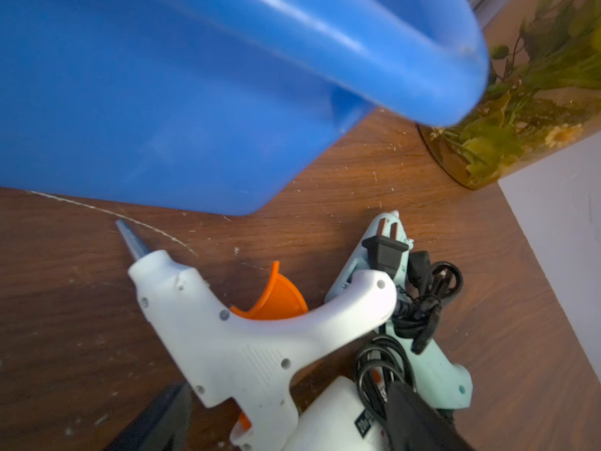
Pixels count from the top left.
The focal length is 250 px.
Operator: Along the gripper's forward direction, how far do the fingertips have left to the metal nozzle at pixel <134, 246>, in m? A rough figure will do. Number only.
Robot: 0.04
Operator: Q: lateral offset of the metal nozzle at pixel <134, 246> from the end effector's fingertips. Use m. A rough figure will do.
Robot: left 0.07
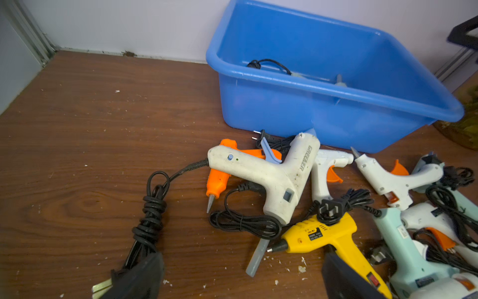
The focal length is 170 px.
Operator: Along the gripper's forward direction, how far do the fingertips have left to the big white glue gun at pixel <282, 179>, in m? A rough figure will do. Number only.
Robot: 0.13
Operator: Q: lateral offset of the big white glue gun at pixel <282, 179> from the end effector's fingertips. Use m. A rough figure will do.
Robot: right 0.06
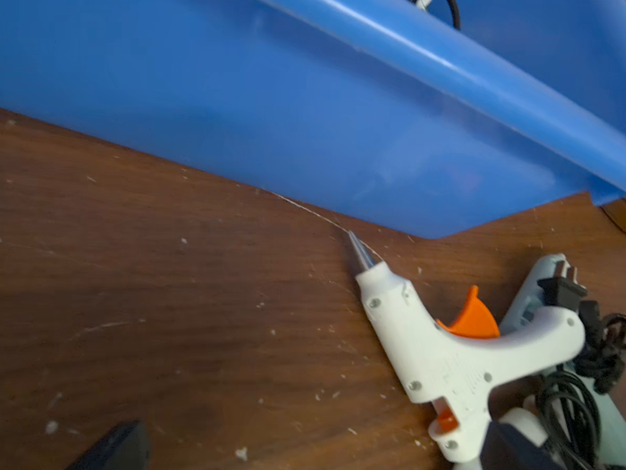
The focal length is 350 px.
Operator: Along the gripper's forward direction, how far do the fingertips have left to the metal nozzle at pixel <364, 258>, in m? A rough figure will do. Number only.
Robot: 0.11
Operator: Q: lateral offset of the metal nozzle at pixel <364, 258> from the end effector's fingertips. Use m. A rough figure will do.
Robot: right 0.03
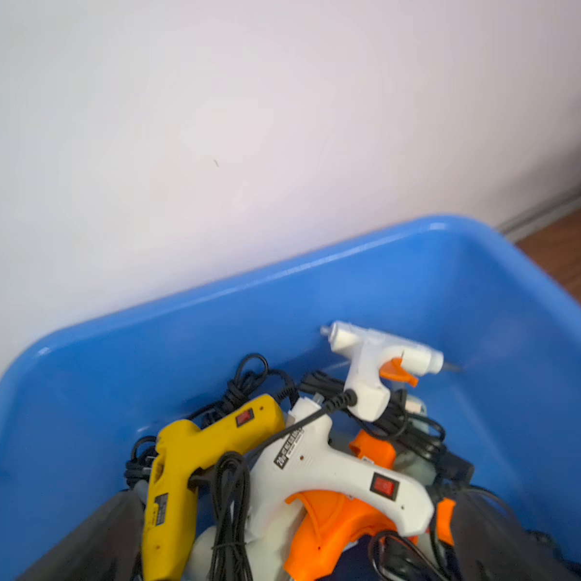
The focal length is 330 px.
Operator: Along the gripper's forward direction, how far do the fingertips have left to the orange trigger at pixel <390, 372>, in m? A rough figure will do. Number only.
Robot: 0.13
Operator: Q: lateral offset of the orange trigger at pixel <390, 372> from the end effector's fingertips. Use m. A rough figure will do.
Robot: right 0.07
